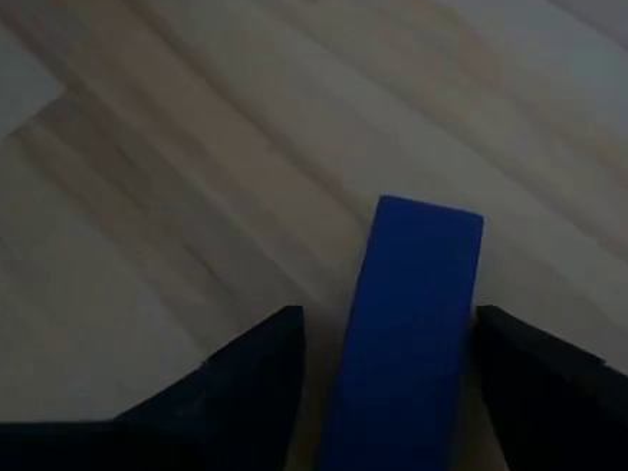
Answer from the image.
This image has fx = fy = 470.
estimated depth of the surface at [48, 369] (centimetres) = 10.7
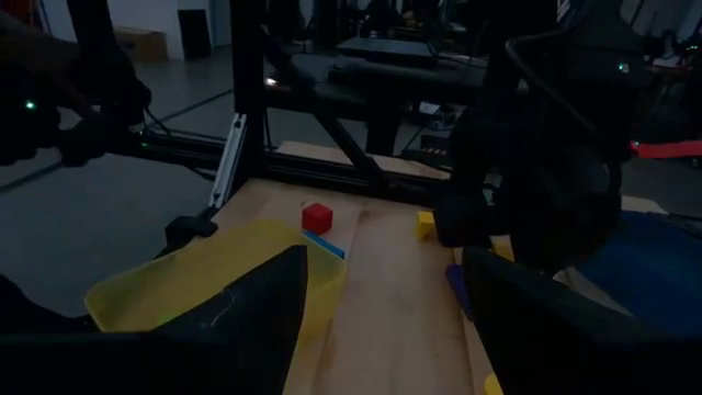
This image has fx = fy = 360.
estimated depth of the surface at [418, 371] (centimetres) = 32.0
